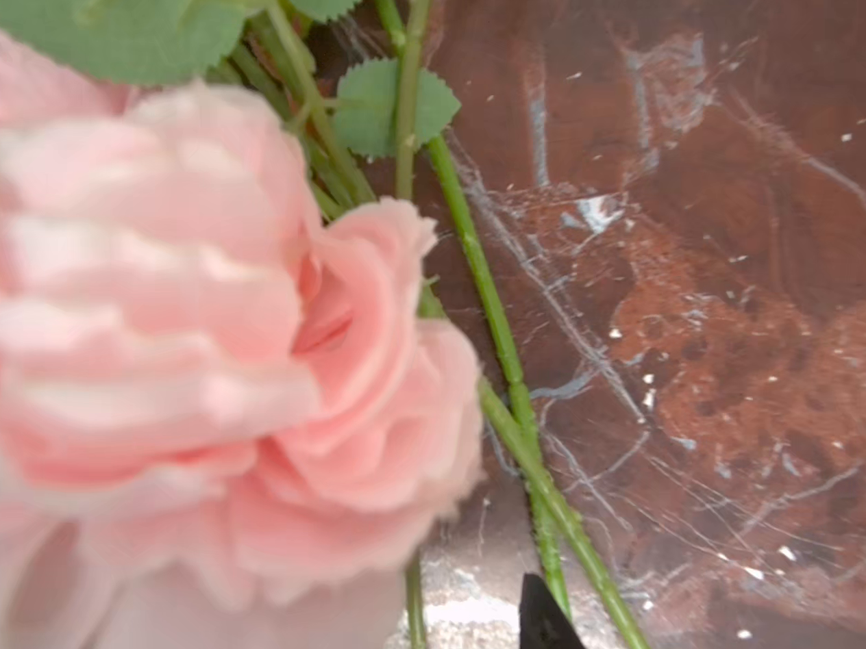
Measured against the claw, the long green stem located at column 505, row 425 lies right.
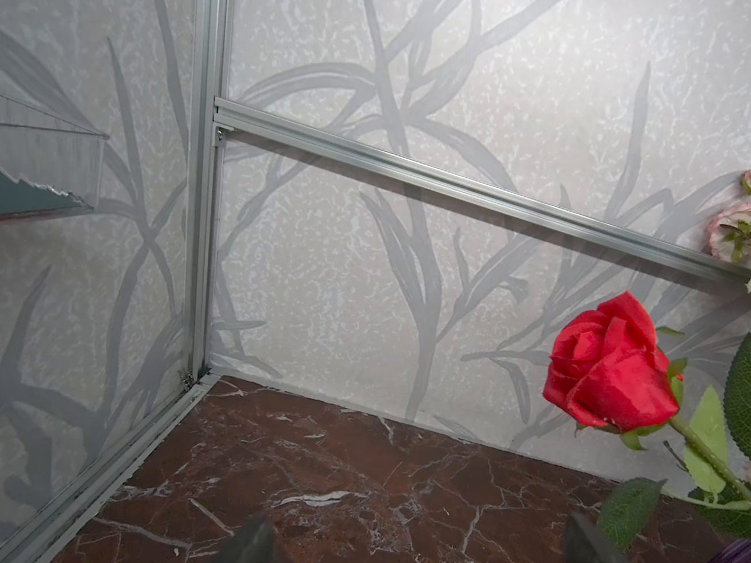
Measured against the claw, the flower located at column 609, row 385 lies right.
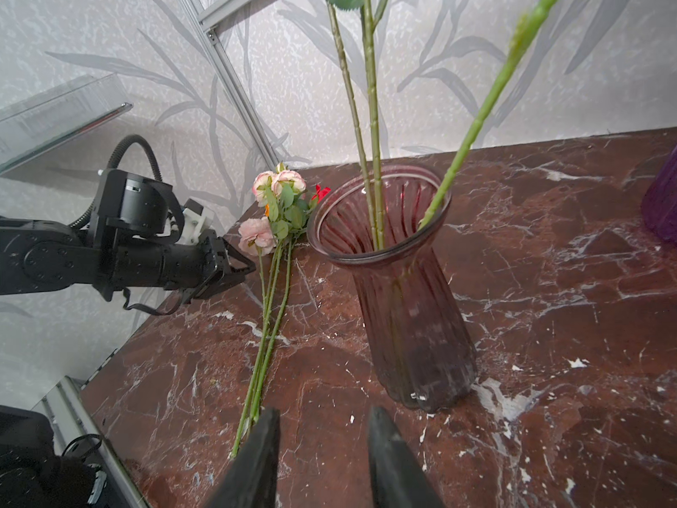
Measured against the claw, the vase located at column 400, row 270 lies right.
